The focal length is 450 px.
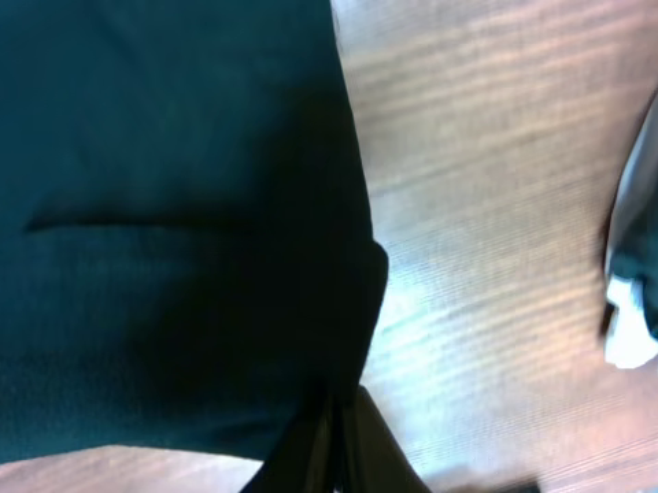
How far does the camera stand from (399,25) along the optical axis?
222 millimetres

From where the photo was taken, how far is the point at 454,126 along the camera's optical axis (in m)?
0.245

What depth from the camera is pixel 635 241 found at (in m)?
0.237

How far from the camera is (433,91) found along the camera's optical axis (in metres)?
0.236

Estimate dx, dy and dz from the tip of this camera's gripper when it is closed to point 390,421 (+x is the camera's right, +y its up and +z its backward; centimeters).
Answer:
(4.4, -9.6, -23.7)

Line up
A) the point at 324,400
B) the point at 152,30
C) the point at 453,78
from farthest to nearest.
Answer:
the point at 453,78 > the point at 152,30 > the point at 324,400

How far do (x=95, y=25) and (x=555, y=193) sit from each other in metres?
0.264

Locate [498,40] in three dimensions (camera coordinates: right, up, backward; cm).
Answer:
(8.8, 10.7, -22.7)

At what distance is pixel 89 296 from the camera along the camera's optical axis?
245mm

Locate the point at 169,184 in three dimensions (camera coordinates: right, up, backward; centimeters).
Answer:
(-8.6, 3.4, -24.1)

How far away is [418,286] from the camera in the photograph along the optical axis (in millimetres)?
286

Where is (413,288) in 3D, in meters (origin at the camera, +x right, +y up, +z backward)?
(0.054, -0.027, -0.286)

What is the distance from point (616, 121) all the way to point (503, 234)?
0.291 ft

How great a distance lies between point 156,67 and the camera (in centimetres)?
22.0

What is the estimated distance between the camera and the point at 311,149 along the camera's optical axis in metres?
0.240

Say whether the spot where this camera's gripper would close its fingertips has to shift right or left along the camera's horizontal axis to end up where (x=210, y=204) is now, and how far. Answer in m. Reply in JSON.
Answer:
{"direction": "left", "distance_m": 0.066}

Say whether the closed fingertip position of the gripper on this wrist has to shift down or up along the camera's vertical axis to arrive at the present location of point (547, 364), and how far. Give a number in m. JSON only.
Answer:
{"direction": "down", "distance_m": 0.052}

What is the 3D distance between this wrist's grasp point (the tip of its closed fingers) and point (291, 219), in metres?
0.161

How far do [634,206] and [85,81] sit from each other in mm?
301

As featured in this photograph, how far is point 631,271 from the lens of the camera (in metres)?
0.247

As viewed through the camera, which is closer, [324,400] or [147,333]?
[324,400]

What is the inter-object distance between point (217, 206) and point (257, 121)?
0.051 meters

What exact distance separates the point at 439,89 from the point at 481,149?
0.043 metres

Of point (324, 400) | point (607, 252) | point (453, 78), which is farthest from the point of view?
point (607, 252)

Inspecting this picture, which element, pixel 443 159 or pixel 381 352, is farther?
pixel 381 352

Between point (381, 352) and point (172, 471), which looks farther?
point (172, 471)
